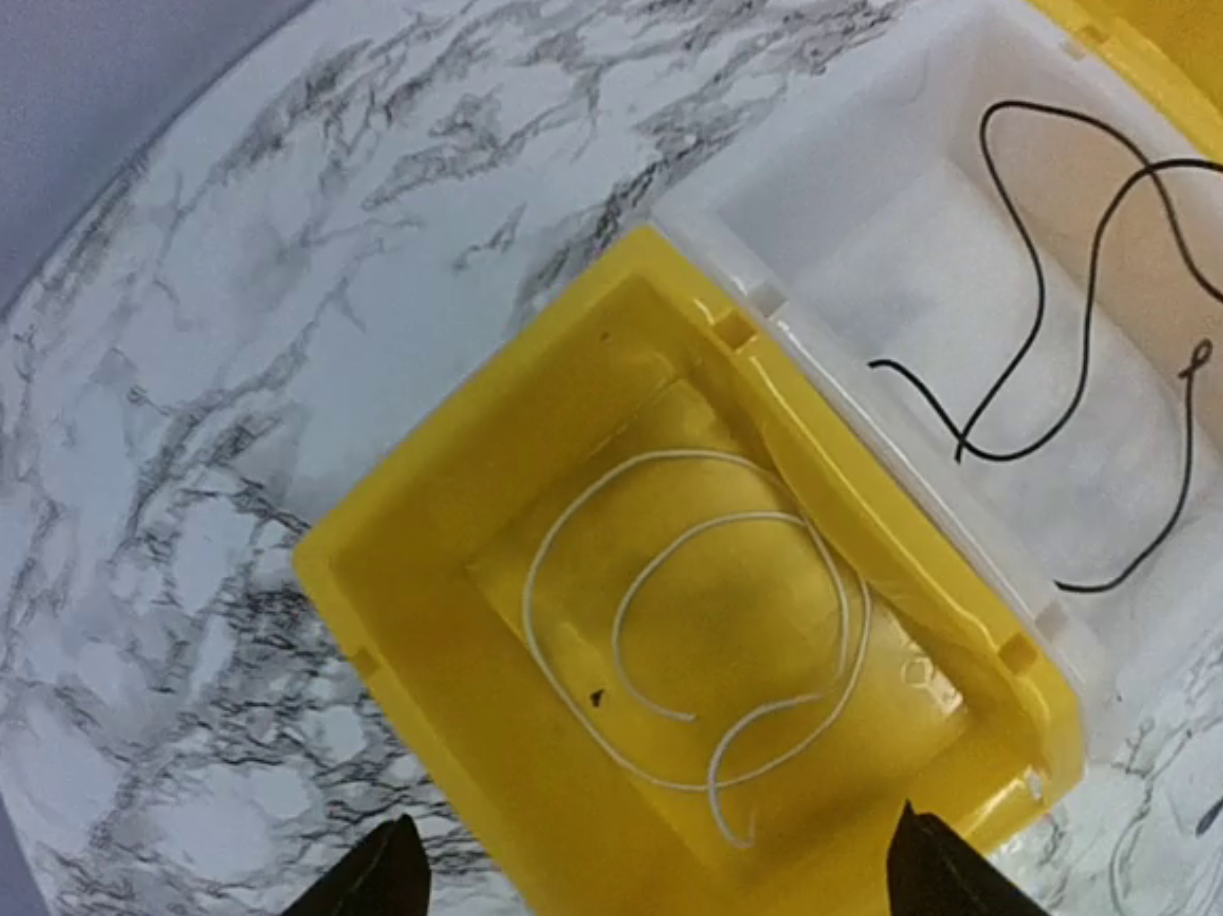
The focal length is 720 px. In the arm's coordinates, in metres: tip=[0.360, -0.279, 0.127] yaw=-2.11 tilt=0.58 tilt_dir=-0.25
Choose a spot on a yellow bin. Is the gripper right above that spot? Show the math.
Yellow bin: pixel (436, 667)
Spot straight below the gripper: (731, 710)
Error right in the image: about -0.068 m
Error up in the image: about 0.019 m
Image right, in the arm's axes = (cos(yaw), sin(yaw)) = (cos(-2.11), sin(-2.11)) = (-0.513, -0.858)
Image up, in the arm's axes = (-sin(yaw), cos(yaw)) = (0.858, -0.513)
Move = error right * image right + error up * image up = -0.068 * (-0.513, -0.858) + 0.019 * (0.858, -0.513) = (0.051, 0.049) m
Goal = tip + move = (0.360, -0.279) + (0.051, 0.049) = (0.411, -0.230) m
Distance to move = sqrt(0.051^2 + 0.049^2) = 0.071 m
Lined up (within 0.02 m)? 0.071 >= 0.02, so no
